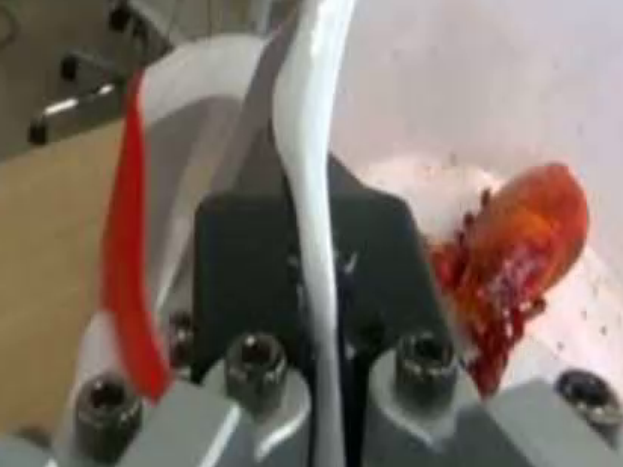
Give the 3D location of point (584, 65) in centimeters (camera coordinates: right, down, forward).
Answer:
(7.8, -3.7, 22.2)

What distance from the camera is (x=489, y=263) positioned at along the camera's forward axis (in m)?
0.205

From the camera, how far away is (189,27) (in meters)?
1.901

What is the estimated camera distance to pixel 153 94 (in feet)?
1.191

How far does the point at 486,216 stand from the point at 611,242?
0.174 feet

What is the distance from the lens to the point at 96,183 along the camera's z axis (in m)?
0.792

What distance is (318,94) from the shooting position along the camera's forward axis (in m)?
0.128

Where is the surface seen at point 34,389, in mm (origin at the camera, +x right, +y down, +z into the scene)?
(-228, 96, 586)

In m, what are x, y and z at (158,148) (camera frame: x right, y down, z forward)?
(-0.083, -0.035, 0.386)

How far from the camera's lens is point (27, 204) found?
2.403 feet

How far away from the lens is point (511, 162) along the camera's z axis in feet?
0.764

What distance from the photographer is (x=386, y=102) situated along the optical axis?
0.686 ft

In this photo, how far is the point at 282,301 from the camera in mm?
111

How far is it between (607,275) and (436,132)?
0.223 ft
